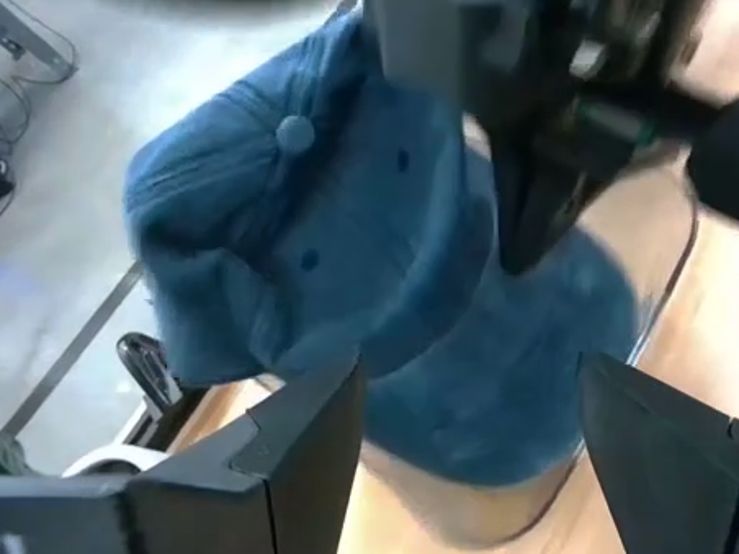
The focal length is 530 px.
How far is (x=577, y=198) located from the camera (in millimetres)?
197

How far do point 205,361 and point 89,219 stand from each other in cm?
213.2

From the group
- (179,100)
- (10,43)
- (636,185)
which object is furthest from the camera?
(10,43)

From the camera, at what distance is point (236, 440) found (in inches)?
2.66

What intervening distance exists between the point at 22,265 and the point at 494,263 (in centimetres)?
236.0

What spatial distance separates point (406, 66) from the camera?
0.161 meters

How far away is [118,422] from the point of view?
5.303 feet

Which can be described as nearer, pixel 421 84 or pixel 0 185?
pixel 421 84

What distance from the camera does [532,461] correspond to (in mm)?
257

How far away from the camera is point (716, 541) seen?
59 mm

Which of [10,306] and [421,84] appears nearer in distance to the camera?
[421,84]

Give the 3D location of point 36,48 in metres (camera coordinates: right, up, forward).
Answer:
(-1.550, 1.075, 2.681)

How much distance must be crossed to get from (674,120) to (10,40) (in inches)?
126.28

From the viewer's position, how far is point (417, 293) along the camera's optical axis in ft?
0.787

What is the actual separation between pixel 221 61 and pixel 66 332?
4.019 feet

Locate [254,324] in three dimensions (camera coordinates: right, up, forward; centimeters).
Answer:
(-5.2, -2.2, 25.0)

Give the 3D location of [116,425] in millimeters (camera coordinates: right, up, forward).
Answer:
(-726, -433, 1616)

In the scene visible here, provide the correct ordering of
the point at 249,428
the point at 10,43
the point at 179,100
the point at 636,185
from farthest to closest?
the point at 10,43
the point at 179,100
the point at 636,185
the point at 249,428

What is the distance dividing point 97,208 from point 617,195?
2.183m

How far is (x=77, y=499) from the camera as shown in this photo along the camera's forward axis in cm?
3.6

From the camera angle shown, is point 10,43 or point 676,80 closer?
point 676,80

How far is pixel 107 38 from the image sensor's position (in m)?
2.764

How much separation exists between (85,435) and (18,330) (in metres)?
0.594
